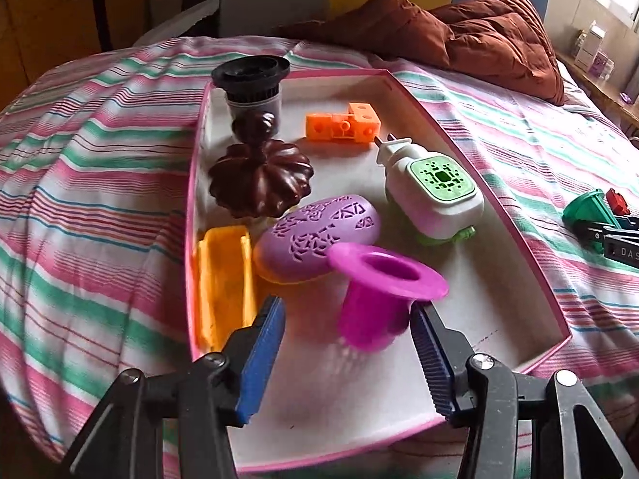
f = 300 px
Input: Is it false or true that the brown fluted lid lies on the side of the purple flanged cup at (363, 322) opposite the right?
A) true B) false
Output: A) true
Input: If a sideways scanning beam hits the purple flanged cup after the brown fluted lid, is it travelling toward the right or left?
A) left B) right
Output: B) right
